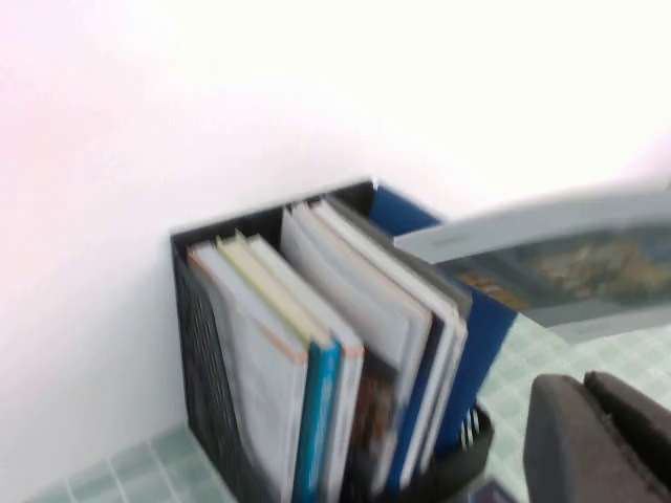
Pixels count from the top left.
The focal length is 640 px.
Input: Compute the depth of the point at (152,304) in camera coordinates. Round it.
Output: 65 cm.
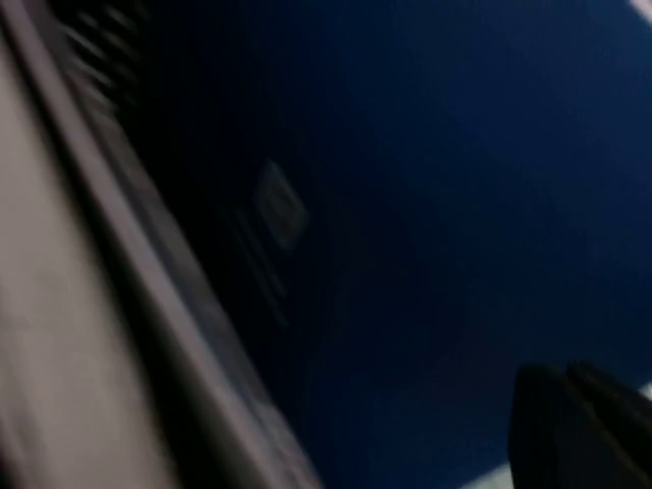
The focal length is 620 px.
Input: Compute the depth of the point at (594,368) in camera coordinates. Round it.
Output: 11 cm.
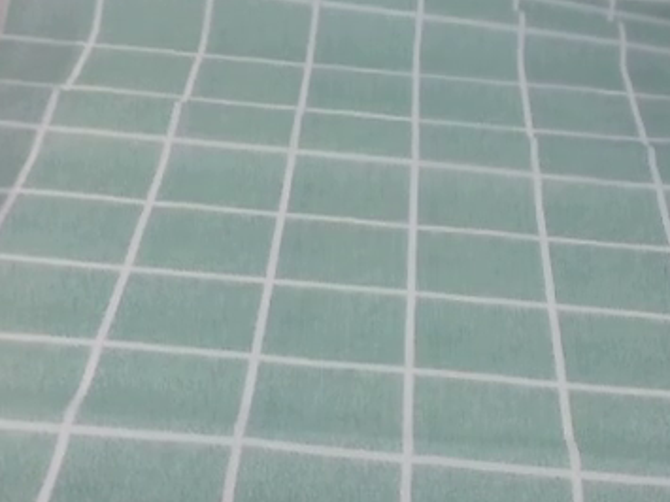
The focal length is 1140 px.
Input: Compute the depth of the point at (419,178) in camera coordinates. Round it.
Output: 47 cm.
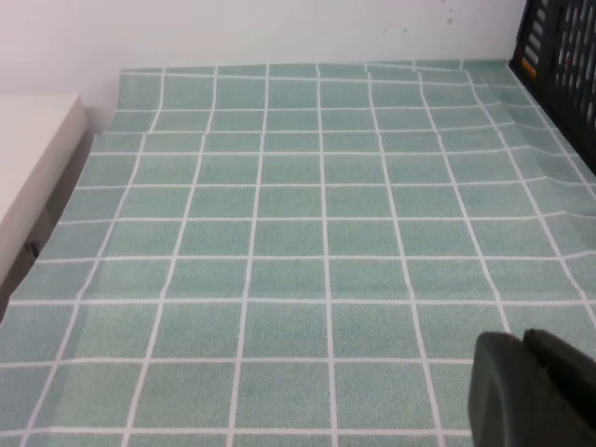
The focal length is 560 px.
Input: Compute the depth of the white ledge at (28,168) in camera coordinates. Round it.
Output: 46 cm.
